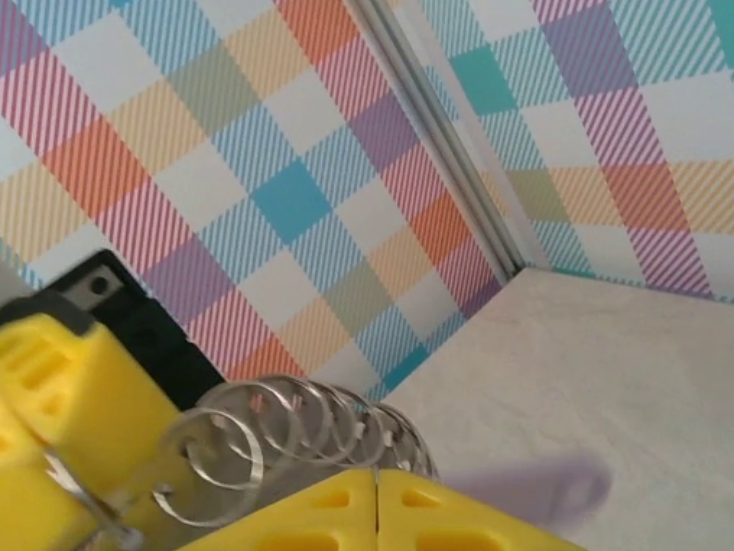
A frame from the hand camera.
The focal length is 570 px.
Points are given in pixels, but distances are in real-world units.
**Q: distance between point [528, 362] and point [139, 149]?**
0.548 meters

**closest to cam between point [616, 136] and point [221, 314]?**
point [616, 136]

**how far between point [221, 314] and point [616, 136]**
0.528 meters

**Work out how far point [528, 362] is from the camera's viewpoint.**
0.711 meters

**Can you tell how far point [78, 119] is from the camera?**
0.662 meters

